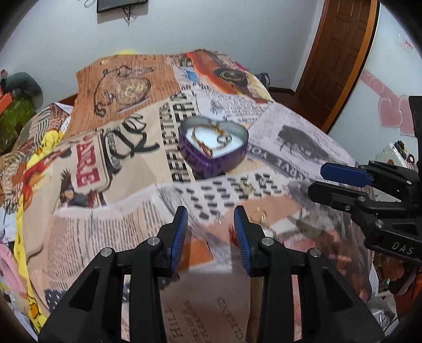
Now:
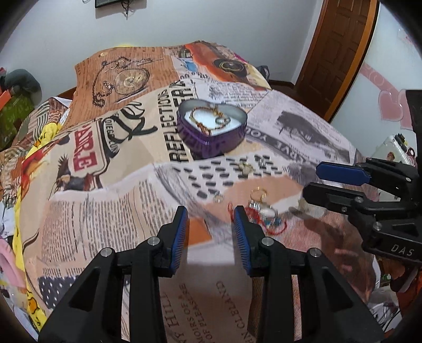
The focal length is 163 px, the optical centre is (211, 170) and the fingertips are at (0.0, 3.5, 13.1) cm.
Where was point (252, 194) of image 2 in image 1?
[252, 215]
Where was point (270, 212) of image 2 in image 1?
[269, 232]
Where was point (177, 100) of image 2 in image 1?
[179, 115]
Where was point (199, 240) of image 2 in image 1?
[201, 260]
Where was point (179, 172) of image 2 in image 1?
[182, 193]
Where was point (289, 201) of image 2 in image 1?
[288, 222]
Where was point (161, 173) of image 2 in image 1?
[164, 194]
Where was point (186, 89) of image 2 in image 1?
[188, 103]
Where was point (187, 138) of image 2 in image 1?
[189, 158]
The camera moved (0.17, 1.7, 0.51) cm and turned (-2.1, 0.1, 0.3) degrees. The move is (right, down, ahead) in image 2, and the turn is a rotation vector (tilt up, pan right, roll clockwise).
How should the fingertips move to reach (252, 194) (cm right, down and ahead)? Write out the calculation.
Same point in image 1: (252, 215)
Lens distortion: too large to triangulate
Depth ~ 16.0 cm
Right of the camera ~ 4.1 cm
Down from the camera ~ 2.5 cm
From the fingertips = (right, down, depth) - fingertips = (4.1, 2.5, 16.0) - (0.0, 3.5, 13.1) = (4.1, -1.0, 2.9) cm
Would closing now pinch that exact spot? no
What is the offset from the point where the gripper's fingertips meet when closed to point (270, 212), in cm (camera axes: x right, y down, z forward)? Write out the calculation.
Same point in image 1: (269, 232)
Lens distortion: too large to triangulate
Depth ~ 14.2 cm
Right of the camera ~ 5.5 cm
Down from the camera ~ 4.0 cm
From the fingertips = (right, down, depth) - fingertips = (5.5, 4.0, 14.2) - (0.0, 3.5, 13.1) = (5.5, 0.5, 1.1) cm
Would closing now pinch that exact spot? no
